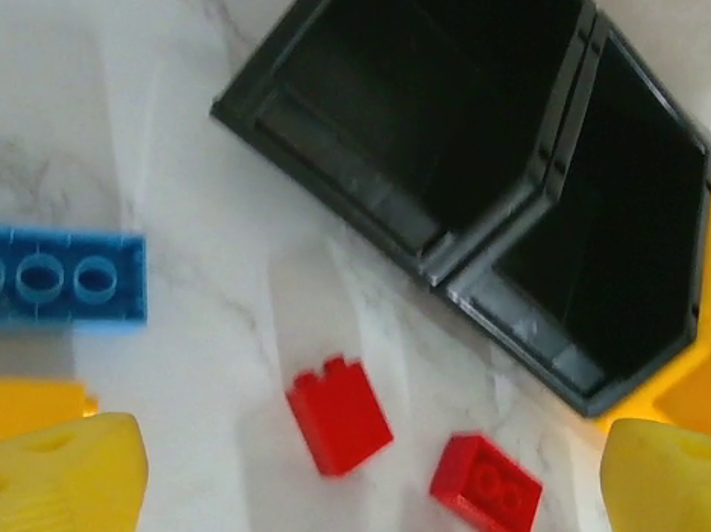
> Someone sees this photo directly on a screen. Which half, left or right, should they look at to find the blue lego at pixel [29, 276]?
left
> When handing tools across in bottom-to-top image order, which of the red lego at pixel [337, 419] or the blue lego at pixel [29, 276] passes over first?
the red lego
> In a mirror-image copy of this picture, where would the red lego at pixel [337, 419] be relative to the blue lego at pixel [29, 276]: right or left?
left
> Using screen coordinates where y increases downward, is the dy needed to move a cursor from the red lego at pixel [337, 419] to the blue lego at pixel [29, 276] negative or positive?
negative
